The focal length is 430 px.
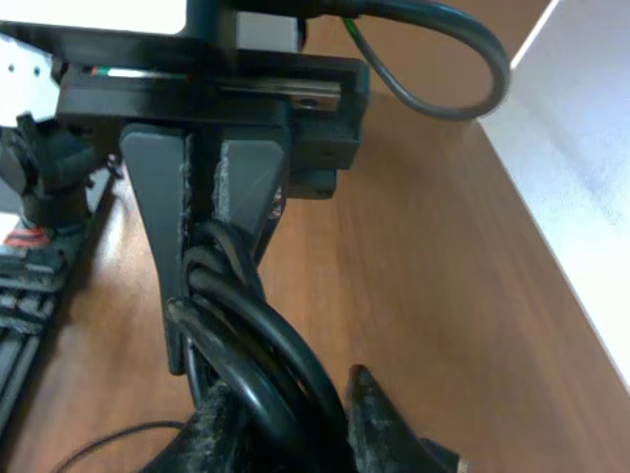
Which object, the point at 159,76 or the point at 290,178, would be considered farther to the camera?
the point at 290,178

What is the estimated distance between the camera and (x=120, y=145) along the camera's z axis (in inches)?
5.00

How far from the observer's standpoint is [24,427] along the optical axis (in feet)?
1.174

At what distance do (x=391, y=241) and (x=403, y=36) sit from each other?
0.511 meters

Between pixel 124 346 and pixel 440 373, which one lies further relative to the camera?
pixel 440 373

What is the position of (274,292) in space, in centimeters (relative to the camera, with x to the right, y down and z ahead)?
(-5.0, 6.9, 53.2)

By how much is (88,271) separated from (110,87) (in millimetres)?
403

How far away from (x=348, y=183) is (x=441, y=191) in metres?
0.195

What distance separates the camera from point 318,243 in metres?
0.611

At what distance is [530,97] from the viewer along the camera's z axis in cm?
90.7

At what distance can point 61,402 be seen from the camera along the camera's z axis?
1.241 ft

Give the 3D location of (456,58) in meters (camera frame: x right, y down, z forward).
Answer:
(0.321, -0.405, 0.969)

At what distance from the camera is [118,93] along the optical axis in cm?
12.8

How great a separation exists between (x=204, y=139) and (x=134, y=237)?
433 mm

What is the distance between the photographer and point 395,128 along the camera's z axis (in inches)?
36.00

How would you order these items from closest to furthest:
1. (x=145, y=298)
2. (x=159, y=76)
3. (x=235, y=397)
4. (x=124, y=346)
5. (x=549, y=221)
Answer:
(x=235, y=397)
(x=159, y=76)
(x=124, y=346)
(x=145, y=298)
(x=549, y=221)

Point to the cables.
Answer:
(284,375)

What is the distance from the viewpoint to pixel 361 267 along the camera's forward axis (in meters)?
0.607
